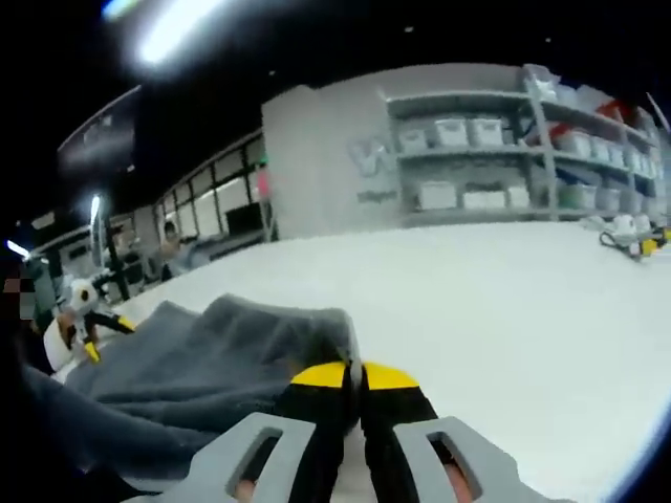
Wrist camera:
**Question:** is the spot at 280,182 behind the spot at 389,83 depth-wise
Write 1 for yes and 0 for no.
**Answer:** 1

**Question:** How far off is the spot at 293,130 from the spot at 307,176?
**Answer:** Estimated: 0.7 meters.

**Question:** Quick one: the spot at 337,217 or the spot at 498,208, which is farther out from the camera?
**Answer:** Looks like the spot at 337,217.

